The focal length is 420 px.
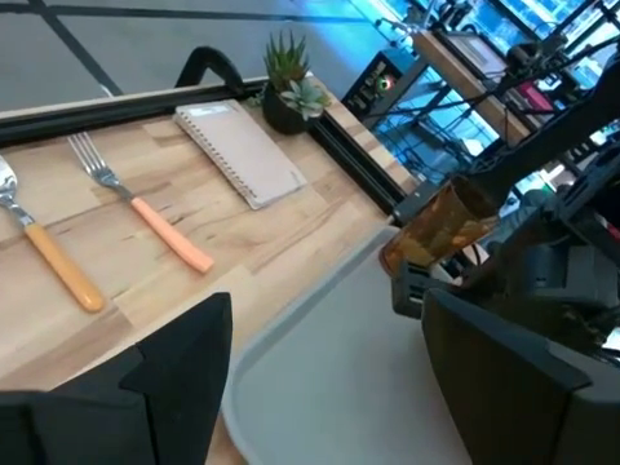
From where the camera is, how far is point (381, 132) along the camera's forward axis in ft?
9.050

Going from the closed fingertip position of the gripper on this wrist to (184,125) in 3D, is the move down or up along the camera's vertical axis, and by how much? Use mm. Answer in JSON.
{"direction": "up", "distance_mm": 167}

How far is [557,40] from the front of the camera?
1890mm

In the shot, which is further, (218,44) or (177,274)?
(218,44)

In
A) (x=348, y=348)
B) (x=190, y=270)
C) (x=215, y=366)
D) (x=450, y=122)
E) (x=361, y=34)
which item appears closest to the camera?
(x=215, y=366)

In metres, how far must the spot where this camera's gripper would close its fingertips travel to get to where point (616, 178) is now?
0.270

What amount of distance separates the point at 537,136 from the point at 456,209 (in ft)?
0.448

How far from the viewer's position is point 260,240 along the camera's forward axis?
52.8cm

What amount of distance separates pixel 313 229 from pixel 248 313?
0.629 ft

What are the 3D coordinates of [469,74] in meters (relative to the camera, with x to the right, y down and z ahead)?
(0.711, -0.709, 1.911)

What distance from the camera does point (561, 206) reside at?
0.988 feet

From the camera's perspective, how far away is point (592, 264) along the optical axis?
10.84 inches

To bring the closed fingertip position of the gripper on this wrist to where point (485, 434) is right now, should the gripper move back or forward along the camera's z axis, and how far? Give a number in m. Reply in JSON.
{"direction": "back", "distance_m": 0.030}

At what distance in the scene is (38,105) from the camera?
1605 mm

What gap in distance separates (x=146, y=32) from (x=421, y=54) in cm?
156.1

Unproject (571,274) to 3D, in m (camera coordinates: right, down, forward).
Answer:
(0.168, 0.027, 0.277)

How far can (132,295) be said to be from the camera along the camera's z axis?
38.7 cm

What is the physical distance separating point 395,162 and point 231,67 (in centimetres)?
39.9

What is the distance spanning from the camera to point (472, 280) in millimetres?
399

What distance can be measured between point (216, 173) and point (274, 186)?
8.4 centimetres

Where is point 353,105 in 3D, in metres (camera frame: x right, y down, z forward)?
(0.284, -0.851, 2.824)

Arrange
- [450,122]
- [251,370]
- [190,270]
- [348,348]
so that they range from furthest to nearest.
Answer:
[450,122], [348,348], [190,270], [251,370]

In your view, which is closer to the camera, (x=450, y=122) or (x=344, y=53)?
(x=450, y=122)

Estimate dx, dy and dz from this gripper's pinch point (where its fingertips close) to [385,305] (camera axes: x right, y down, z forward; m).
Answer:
(0.100, 0.081, 0.478)

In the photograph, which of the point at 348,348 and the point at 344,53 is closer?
the point at 348,348

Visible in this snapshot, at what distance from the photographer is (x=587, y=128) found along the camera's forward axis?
506mm

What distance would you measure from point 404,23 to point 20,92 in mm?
4224
